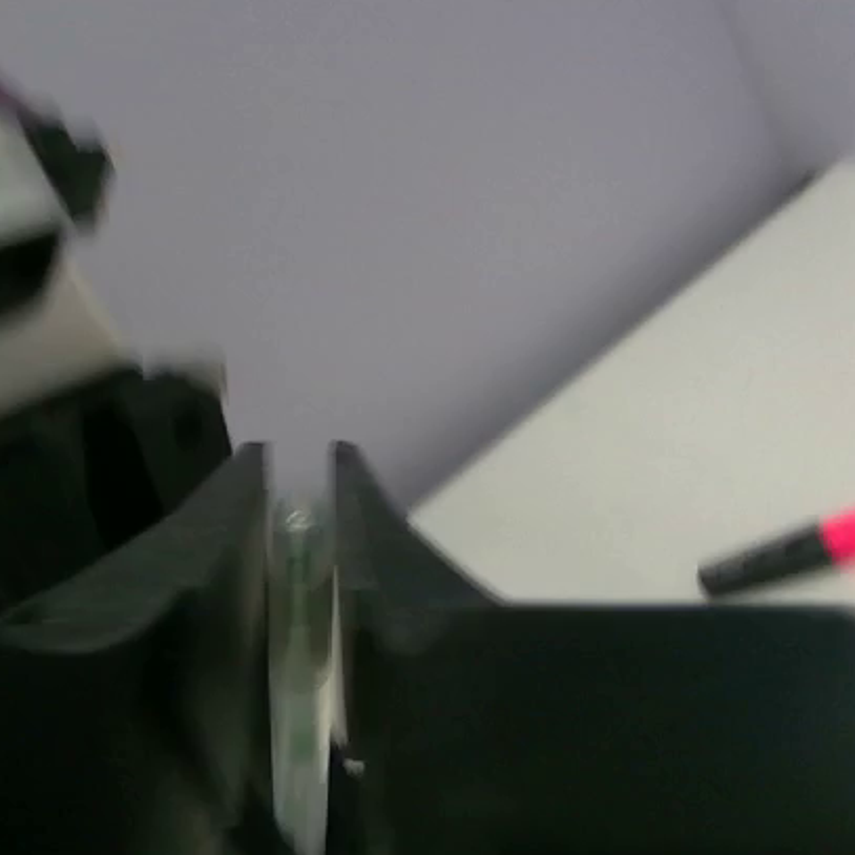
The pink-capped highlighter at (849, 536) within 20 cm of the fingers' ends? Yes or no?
No
